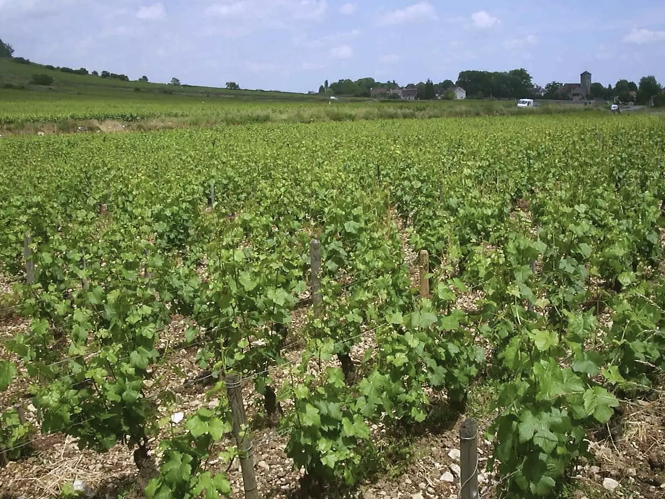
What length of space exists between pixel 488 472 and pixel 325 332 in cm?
196

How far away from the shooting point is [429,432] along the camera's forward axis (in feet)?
16.6

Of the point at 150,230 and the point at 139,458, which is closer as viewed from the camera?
the point at 139,458

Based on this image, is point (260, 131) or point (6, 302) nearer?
point (6, 302)

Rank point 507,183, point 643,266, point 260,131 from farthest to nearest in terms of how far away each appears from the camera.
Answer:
point 260,131 → point 507,183 → point 643,266

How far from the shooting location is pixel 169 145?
24.8 metres

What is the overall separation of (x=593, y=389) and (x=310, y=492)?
7.09ft

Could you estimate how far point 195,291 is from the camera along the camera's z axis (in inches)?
242

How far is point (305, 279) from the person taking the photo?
8366mm

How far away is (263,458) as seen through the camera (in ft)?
16.0

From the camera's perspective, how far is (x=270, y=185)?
1303cm

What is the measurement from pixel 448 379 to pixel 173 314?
3.79 meters

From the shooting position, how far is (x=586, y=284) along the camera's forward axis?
7654 mm

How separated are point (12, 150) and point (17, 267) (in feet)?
60.1

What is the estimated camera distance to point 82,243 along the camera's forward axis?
25.7ft

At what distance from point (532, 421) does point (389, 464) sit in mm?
1694

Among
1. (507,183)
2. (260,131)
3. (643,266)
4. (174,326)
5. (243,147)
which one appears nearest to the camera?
(643,266)

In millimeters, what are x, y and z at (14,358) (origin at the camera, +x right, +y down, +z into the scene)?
(-4017, 1373, 6941)

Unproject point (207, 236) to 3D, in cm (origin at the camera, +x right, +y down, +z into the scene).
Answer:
(-202, -21, 891)

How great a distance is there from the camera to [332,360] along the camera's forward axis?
6266 millimetres

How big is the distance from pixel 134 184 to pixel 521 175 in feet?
30.3

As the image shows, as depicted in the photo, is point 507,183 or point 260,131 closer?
point 507,183

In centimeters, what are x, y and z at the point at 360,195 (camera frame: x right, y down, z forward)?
(54, -104, 1053)
